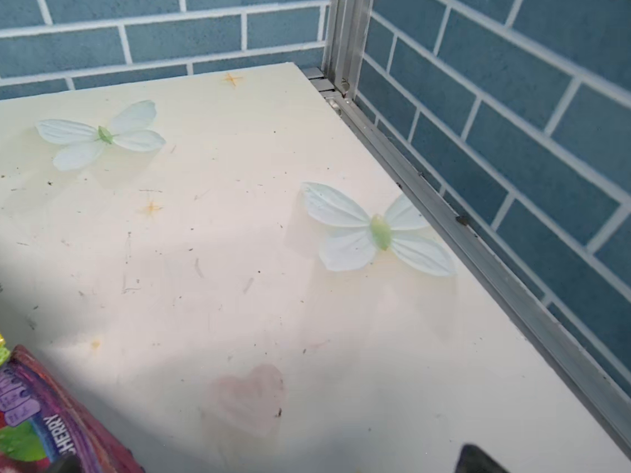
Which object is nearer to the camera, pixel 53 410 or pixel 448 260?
pixel 53 410

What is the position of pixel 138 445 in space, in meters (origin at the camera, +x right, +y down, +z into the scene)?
(-0.080, 0.088, 0.155)

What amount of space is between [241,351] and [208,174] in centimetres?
14.8

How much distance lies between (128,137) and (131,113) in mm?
38

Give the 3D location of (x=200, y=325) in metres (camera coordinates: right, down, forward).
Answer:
(-0.065, 0.047, 0.200)

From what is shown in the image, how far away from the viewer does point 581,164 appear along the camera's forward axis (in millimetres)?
259

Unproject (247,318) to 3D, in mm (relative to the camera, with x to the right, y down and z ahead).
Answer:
(-39, 44, 208)

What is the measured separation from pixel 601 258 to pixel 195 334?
0.821 ft

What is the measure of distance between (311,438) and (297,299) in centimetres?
7.3

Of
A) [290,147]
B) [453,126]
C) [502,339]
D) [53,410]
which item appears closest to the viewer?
[53,410]

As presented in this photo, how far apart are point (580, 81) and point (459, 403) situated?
0.191m

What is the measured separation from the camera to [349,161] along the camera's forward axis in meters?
0.322

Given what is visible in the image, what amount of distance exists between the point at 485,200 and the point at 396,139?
130 millimetres

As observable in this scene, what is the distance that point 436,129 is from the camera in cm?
37.3

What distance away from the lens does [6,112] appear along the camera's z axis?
0.316 metres

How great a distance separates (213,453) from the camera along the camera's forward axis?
159mm

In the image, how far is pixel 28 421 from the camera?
131 millimetres

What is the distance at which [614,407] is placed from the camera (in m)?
0.248

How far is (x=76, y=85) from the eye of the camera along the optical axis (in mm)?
369

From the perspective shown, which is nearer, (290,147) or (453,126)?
(290,147)

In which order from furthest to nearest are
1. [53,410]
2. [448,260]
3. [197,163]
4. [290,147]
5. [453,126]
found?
1. [453,126]
2. [290,147]
3. [197,163]
4. [448,260]
5. [53,410]

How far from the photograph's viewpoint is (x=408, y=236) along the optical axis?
0.269m

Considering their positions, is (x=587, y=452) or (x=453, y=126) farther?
(x=453, y=126)
